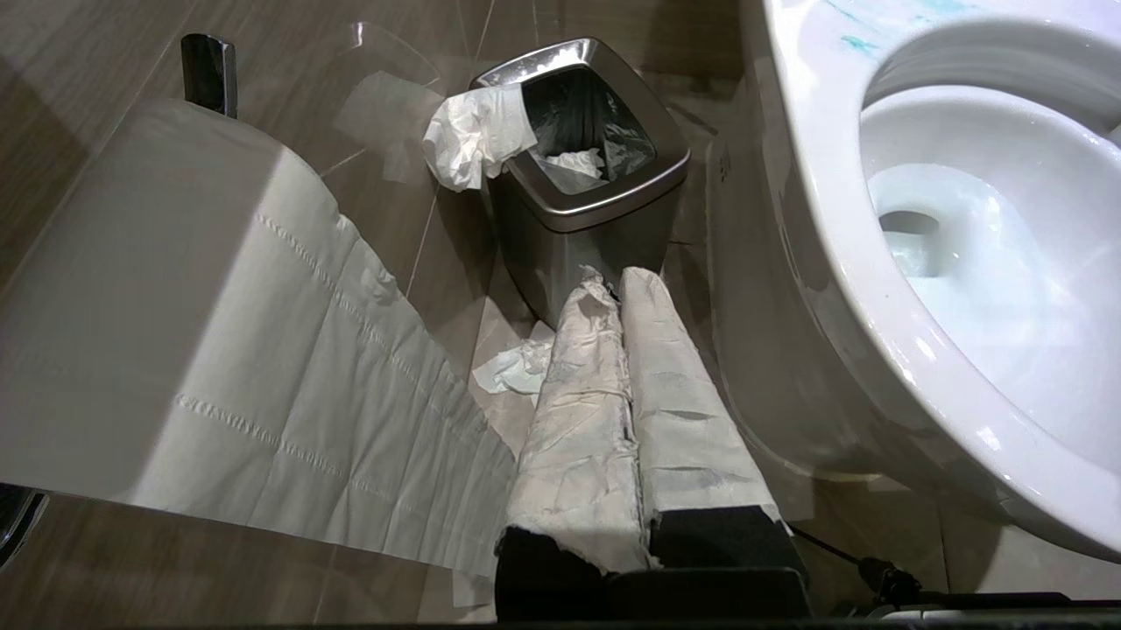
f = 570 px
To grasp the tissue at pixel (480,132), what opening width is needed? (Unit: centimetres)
about 10.2 centimetres
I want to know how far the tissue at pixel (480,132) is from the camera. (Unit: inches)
about 21.9 inches
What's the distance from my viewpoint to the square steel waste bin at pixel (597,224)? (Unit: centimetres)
about 55.2 centimetres
